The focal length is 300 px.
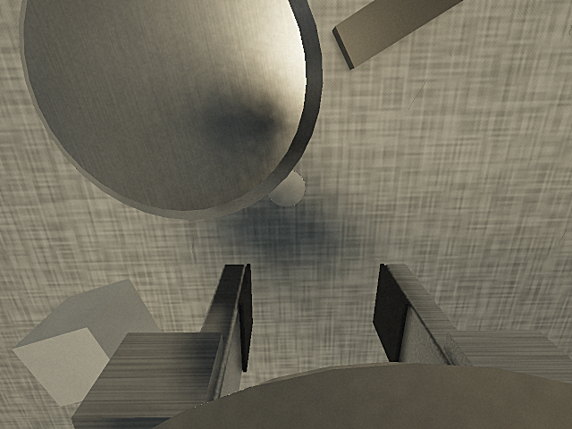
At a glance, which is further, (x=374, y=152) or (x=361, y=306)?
(x=361, y=306)

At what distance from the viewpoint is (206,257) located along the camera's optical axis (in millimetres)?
217

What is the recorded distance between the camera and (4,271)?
0.220m

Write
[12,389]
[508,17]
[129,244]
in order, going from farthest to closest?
1. [12,389]
2. [129,244]
3. [508,17]

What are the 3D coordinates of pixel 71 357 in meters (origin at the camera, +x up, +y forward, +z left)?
(-0.086, 0.183, 0.129)

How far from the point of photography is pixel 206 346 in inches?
2.03

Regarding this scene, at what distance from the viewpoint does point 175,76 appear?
6.4 cm

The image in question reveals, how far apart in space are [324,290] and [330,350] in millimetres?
58

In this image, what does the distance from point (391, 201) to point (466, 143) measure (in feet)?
0.186

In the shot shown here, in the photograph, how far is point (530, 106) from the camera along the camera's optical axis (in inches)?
7.16

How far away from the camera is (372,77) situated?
17.6cm

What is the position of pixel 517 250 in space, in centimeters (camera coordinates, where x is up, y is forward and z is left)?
(-2.6, 21.6, -16.4)

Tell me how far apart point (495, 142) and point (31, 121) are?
0.930 feet

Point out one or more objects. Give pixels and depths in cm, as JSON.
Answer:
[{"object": "block", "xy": [383, 26], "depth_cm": 15.6}, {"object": "can", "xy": [175, 96], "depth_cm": 6.5}, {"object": "coin", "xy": [289, 190], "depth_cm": 19.8}, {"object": "cube", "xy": [82, 339], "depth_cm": 17.8}]

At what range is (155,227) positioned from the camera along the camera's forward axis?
0.209 meters

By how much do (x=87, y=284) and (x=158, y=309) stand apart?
5.4 centimetres

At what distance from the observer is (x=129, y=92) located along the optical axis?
65 millimetres

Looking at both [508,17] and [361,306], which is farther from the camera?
[361,306]
